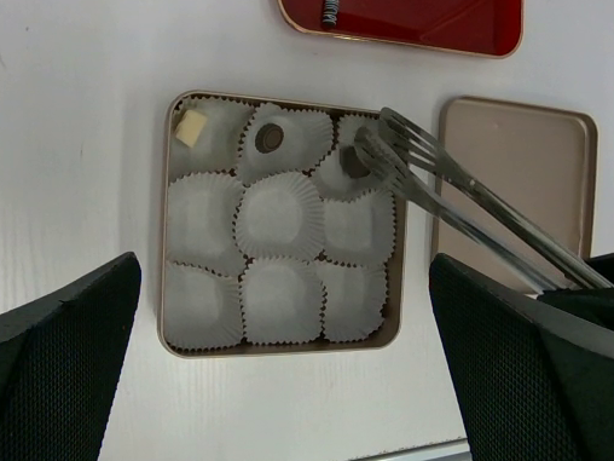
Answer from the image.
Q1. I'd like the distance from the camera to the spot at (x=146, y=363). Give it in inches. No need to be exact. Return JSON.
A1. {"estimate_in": 14}

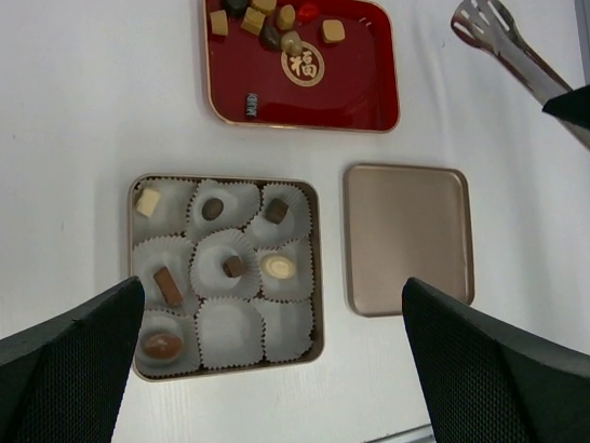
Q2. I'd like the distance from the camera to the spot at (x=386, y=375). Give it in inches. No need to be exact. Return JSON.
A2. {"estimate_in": 20}

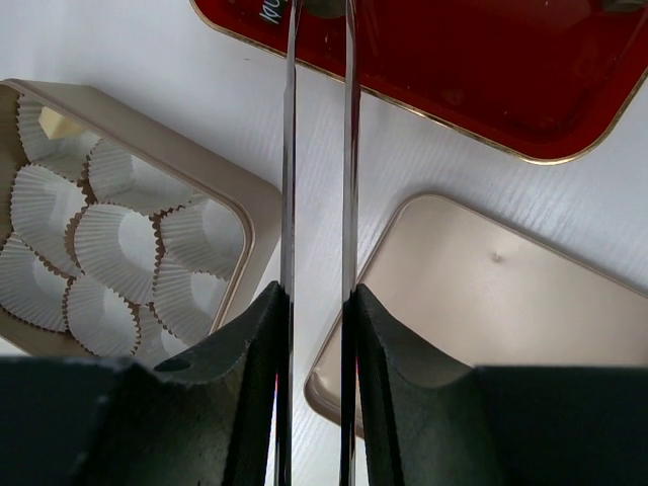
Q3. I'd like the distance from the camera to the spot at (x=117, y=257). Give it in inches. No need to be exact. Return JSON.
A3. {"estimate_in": 12}

